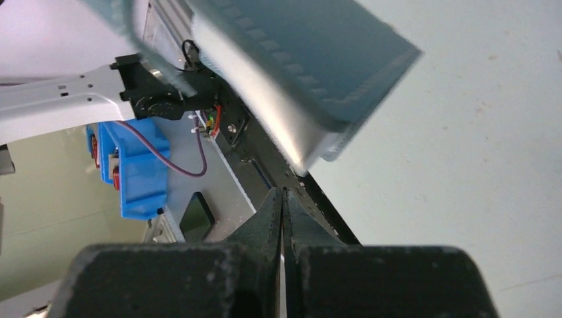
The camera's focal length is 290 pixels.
Prompt: depth from camera for the surface at (89, 201)
Reply in plain English.
Response: The camera is 140.6 centimeters from the surface at (89, 201).

Prompt: Not the pixel distance, the real one: how far is the surface at (142, 33) from the surface at (430, 29)? Reply in plain English.
Response: roughly 66.5 centimeters

Prompt: What's the distance from my viewpoint to the surface at (437, 180)? Reply in plain English.
Response: Its depth is about 26.2 centimeters.

